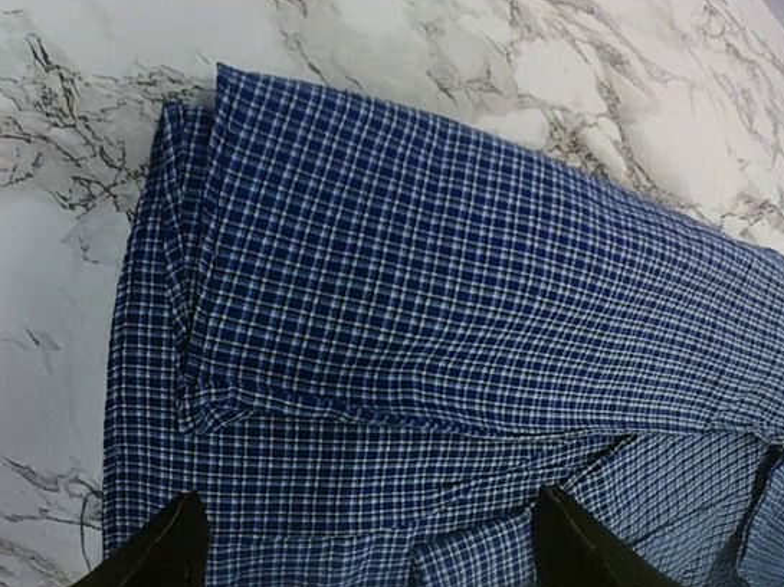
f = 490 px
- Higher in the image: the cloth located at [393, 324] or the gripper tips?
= The cloth located at [393, 324].
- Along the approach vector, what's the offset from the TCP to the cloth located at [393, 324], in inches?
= 2.9
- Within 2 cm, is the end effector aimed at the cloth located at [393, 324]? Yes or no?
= Yes.
